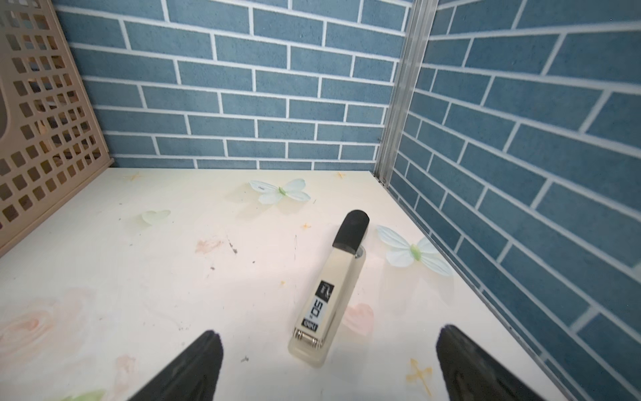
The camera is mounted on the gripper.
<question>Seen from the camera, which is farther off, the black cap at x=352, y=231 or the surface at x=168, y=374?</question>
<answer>the black cap at x=352, y=231</answer>
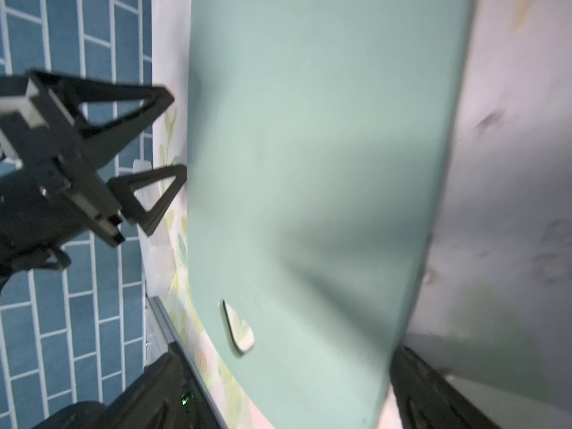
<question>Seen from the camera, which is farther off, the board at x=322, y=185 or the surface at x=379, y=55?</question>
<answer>the board at x=322, y=185</answer>
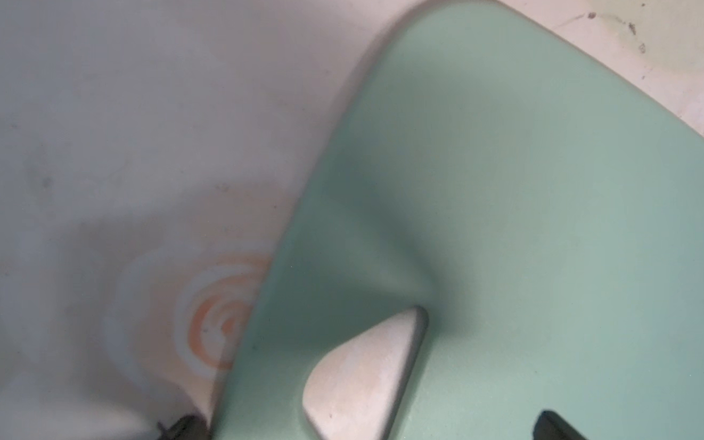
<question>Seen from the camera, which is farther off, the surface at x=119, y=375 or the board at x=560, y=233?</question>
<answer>the board at x=560, y=233</answer>
